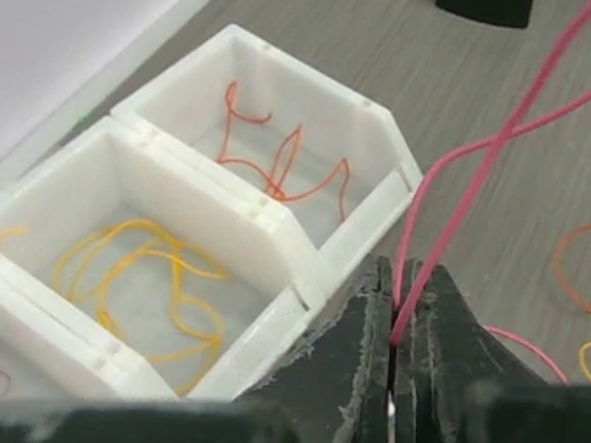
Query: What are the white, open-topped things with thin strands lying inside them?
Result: Small bins or trays
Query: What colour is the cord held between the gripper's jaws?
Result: The cord in the jaws is pink.
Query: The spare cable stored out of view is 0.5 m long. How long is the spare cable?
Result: The spare cable is 0.5 m long.
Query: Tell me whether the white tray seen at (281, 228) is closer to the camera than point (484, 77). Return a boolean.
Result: True
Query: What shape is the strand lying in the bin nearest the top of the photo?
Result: It is a thin, wavy line with several bends and loops.
